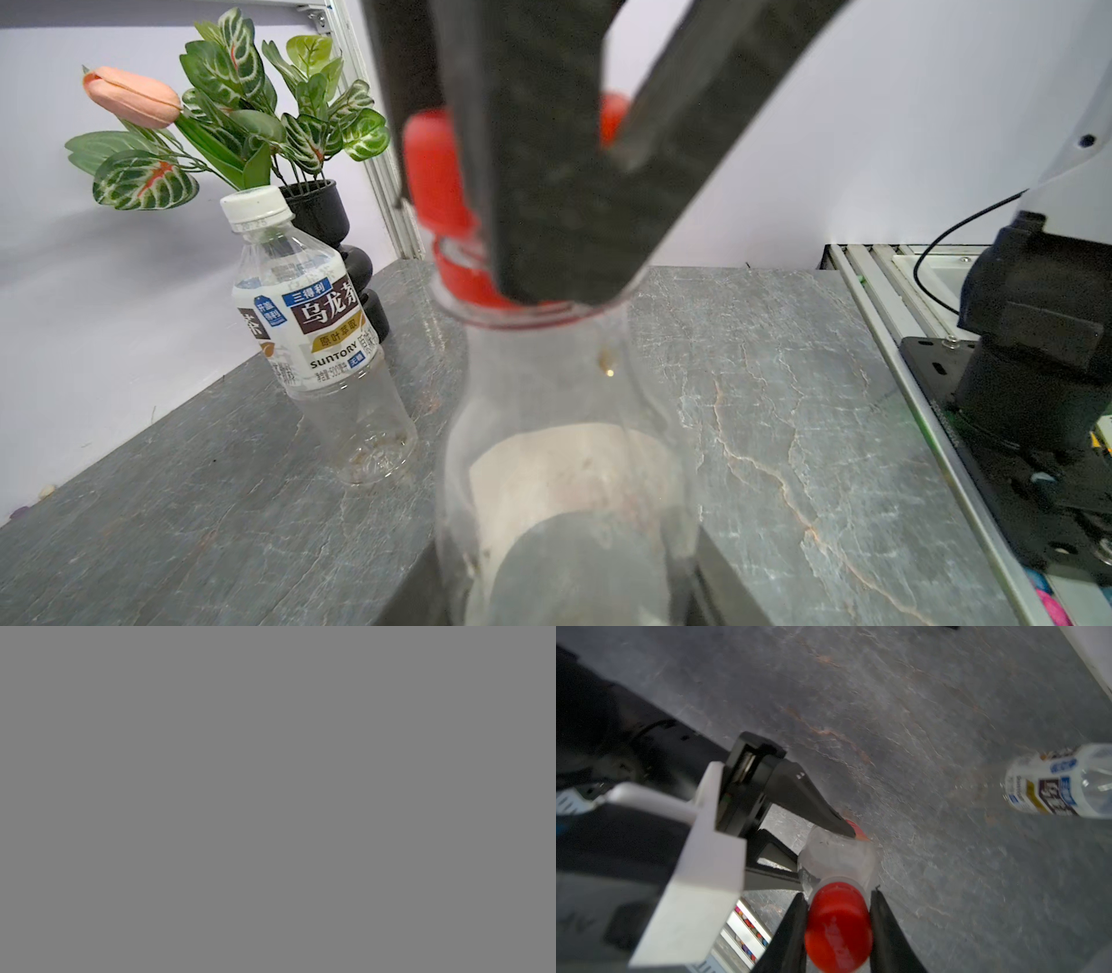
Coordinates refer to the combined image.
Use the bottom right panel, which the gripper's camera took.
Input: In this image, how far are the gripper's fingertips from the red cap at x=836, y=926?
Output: 0.022 metres
